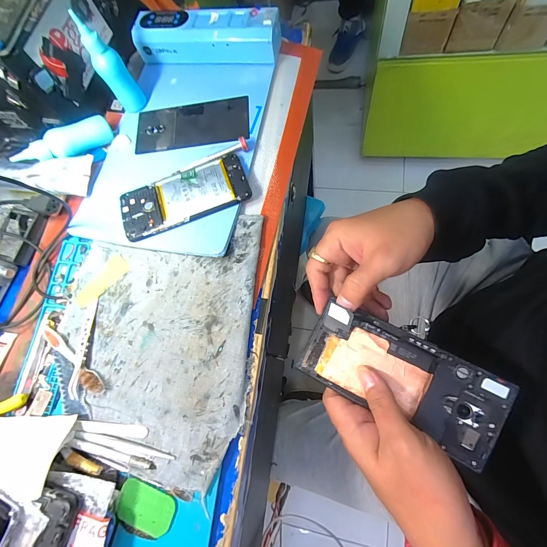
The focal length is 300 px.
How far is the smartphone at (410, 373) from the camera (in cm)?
25.2
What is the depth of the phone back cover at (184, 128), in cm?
40.8
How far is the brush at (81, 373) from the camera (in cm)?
32.2
